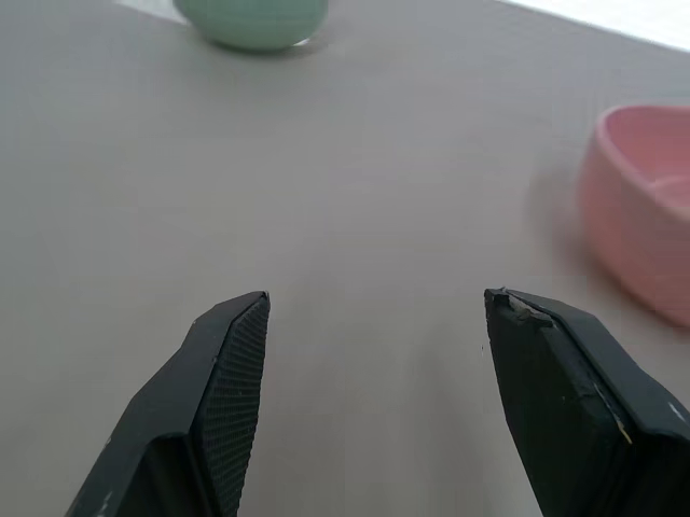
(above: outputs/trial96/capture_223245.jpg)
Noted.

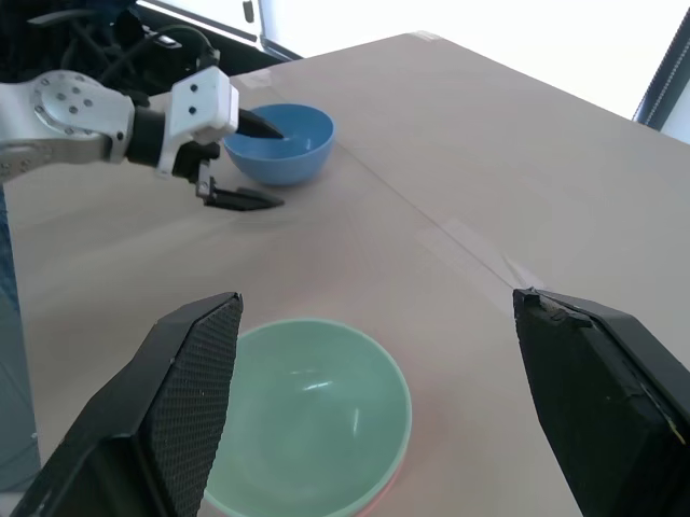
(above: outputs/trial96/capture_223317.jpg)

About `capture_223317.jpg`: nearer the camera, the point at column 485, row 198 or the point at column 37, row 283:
the point at column 37, row 283
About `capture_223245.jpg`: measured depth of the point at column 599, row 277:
19.6 cm
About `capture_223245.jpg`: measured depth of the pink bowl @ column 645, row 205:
16.0 cm
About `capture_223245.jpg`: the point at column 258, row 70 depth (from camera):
30.6 cm
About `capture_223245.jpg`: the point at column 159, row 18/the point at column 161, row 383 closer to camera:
the point at column 161, row 383
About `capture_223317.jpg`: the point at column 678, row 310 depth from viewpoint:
36.5 cm
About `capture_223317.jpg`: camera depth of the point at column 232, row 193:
42.2 cm
